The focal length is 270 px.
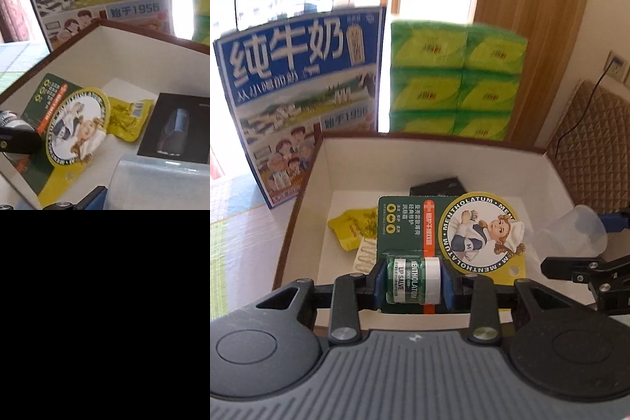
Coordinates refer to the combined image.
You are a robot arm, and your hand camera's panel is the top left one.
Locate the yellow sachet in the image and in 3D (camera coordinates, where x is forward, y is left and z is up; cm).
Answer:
(131, 118), at (38.5, -3.7, -1.9)

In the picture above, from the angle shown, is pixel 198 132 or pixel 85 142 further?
pixel 198 132

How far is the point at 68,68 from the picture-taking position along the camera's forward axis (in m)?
0.395

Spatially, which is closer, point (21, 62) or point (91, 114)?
point (91, 114)

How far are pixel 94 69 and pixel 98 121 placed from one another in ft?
0.840

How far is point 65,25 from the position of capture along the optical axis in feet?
1.444

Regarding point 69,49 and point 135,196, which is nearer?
point 135,196

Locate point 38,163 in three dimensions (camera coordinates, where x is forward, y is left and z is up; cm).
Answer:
(20.6, 5.4, -4.5)

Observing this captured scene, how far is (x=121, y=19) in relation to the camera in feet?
1.397

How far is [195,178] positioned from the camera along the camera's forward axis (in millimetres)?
118

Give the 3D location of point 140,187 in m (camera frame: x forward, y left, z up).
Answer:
(0.125, -0.016, -0.039)

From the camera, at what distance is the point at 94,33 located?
404mm

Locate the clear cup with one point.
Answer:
(174, 202)

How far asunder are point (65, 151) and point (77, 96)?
0.045 metres

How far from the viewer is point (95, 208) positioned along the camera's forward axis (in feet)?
0.381

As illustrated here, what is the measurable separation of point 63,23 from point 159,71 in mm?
184

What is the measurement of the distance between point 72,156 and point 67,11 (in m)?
0.301

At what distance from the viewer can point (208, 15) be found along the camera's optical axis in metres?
0.395

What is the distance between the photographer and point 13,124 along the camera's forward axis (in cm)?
20.6
